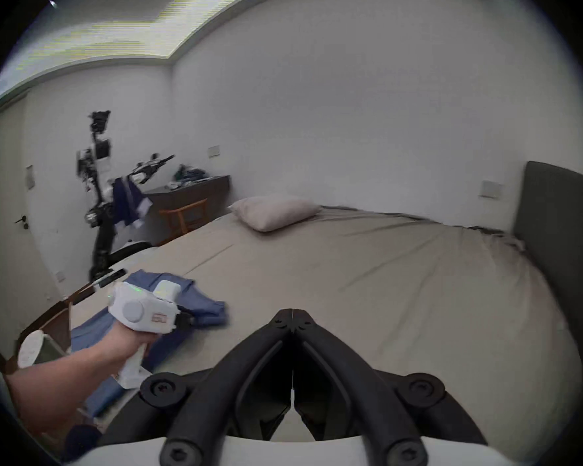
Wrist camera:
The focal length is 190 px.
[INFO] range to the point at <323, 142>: 1.103 m
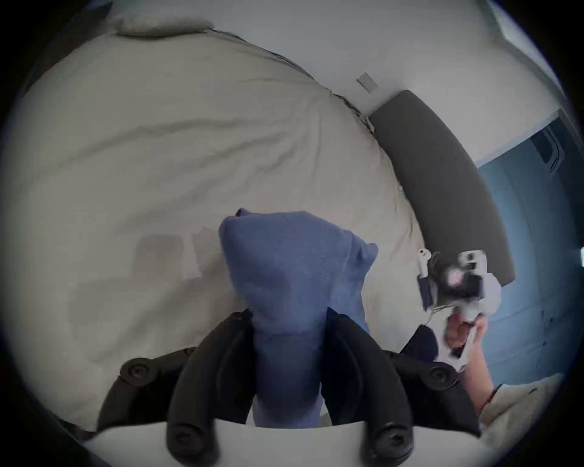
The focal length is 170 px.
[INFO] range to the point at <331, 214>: 0.318 m
